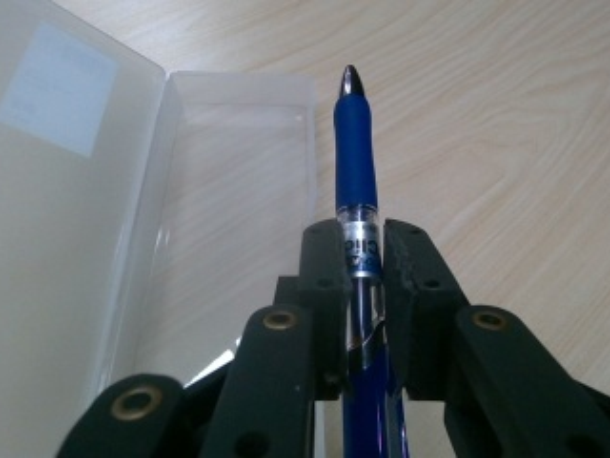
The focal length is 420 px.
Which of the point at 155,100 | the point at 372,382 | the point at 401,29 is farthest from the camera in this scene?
the point at 401,29

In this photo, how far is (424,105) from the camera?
0.754ft

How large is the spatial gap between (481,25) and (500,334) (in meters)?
0.268

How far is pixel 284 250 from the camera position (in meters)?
0.182

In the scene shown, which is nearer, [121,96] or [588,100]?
[121,96]

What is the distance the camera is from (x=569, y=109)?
0.774 ft

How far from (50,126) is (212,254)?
77mm

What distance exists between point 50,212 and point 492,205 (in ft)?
0.621

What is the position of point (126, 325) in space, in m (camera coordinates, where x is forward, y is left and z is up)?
(0.164, 0.069, -0.038)

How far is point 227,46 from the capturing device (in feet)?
0.801

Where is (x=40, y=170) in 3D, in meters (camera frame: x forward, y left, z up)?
(0.150, 0.094, 0.021)

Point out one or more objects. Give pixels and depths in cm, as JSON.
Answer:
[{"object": "shallow tray", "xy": [233, 191], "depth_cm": 19.5}]

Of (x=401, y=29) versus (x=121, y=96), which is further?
(x=401, y=29)

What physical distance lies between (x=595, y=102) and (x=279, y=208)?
0.204 m

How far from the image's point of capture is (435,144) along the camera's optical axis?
0.216 metres

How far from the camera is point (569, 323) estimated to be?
0.172 metres

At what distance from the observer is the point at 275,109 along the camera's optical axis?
22.2cm

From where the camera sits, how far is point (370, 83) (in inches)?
9.31
